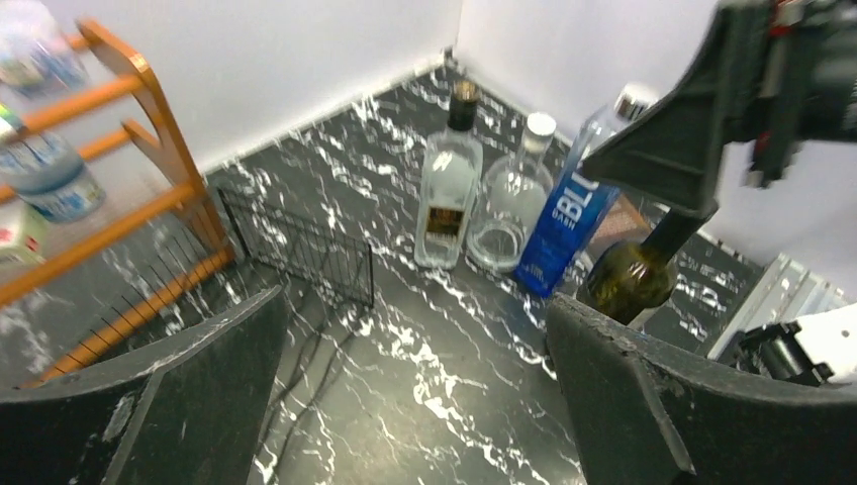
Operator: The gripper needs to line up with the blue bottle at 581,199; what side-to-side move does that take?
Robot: Right: 176 millimeters
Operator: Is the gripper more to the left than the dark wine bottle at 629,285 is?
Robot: Yes
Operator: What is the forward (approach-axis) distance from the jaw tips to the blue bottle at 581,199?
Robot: 259 millimeters
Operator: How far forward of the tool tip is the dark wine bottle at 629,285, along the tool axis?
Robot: 153 millimeters
